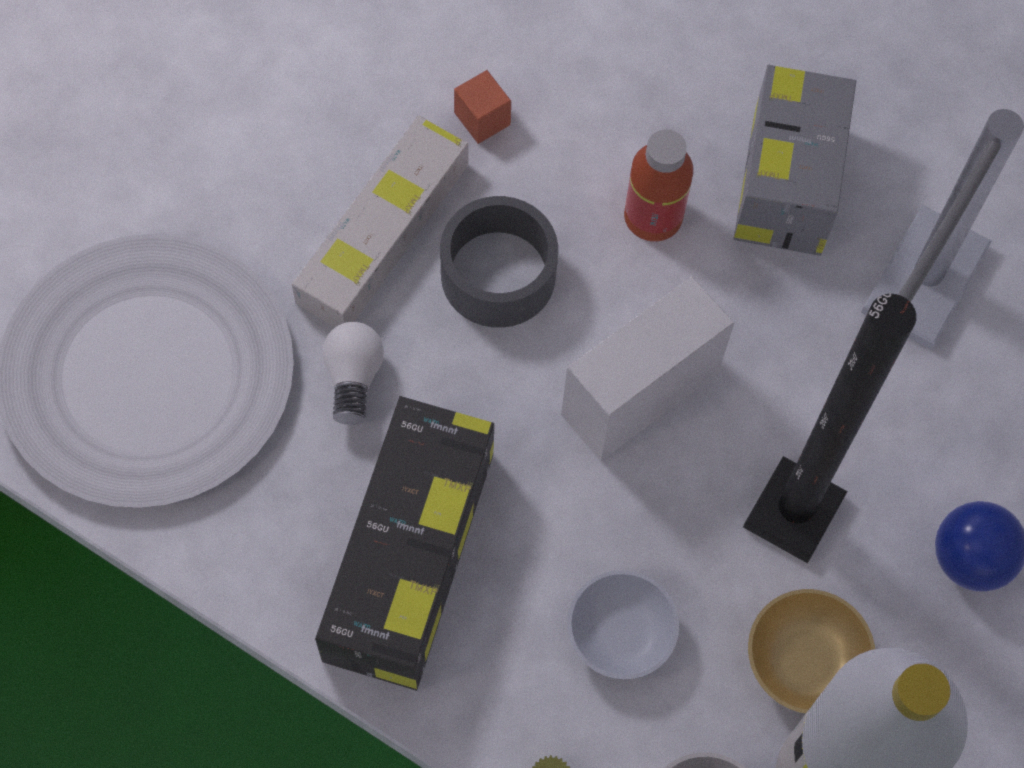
(1) Report the point-to-point distance between the box at <795, 160> and the block at <482, 106>.
A: 0.25 metres B: 0.90 metres C: 0.48 metres D: 0.14 metres
Solution: A
(2) For the log: distance between the surface at <386, 662> and the bowl at <804, 645>?
A: 1.43 metres B: 0.31 metres C: 0.67 metres
Solution: B
(3) Guess how far the block at <482, 106> is from the lens.
A: 2.36 metres B: 1.52 metres C: 0.98 metres
Solution: B
